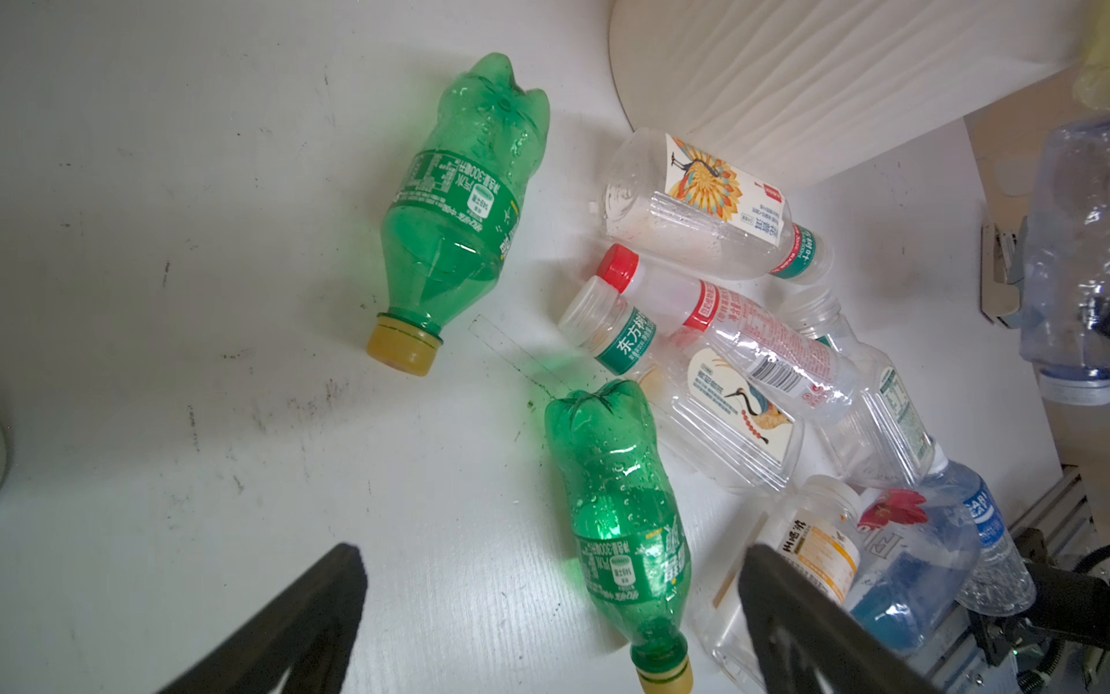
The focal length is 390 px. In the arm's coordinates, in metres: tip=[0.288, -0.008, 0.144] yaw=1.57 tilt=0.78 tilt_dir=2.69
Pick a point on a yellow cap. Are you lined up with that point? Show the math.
Yellow cap: at (406, 348)
Spot straight below the gripper: (452, 500)
Offset right in the image: about -0.032 m
Offset up in the image: about 0.068 m
Image right, in the arm's axes = (cos(yaw), sin(yaw)) = (cos(1.57), sin(1.57)) = (0.001, 1.000)
Image up, in the arm's axes = (-sin(yaw), cos(yaw)) = (-1.000, 0.001)
Move = offset right * image right + offset up * image up = -0.032 * (0.001, 1.000) + 0.068 * (-1.000, 0.001) = (-0.068, -0.032) m
Goal = tip + move = (0.288, -0.008) + (-0.068, -0.032) = (0.220, -0.040) m
Distance to move = sqrt((-0.068)^2 + (-0.032)^2) = 0.075 m
Lined up (within 0.02 m)? 0.075 >= 0.02, so no
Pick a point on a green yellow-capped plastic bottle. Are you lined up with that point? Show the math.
Green yellow-capped plastic bottle: at (448, 225)
Spot straight below the gripper: (452, 500)
Offset right in the image: about -0.019 m
Offset up in the image: about 0.119 m
Image right, in the arm's axes = (cos(yaw), sin(yaw)) = (cos(1.57), sin(1.57)) = (0.001, 1.000)
Image up, in the arm's axes = (-sin(yaw), cos(yaw)) = (-1.000, 0.001)
Move = offset right * image right + offset up * image up = -0.019 * (0.001, 1.000) + 0.119 * (-1.000, 0.001) = (-0.119, -0.019) m
Goal = tip + move = (0.288, -0.008) + (-0.119, -0.019) = (0.169, -0.027) m
Distance to move = sqrt((-0.119)^2 + (-0.019)^2) = 0.121 m
Lined up (within 0.02 m)? 0.121 >= 0.02, so no
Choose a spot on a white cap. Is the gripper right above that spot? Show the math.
White cap: at (830, 485)
Spot straight below the gripper: (452, 500)
Offset right in the image: about 0.275 m
Offset up in the image: about -0.002 m
Image right, in the arm's axes = (cos(yaw), sin(yaw)) = (cos(1.57), sin(1.57)) = (0.001, 1.000)
Image up, in the arm's axes = (-sin(yaw), cos(yaw)) = (-1.000, 0.001)
Move = offset right * image right + offset up * image up = 0.275 * (0.001, 1.000) + (-0.002) * (-1.000, 0.001) = (0.002, 0.275) m
Goal = tip + move = (0.288, -0.008) + (0.002, 0.275) = (0.290, 0.267) m
Distance to move = sqrt(0.002^2 + 0.275^2) = 0.275 m
Lined up (within 0.02 m)? 0.275 >= 0.02, so no
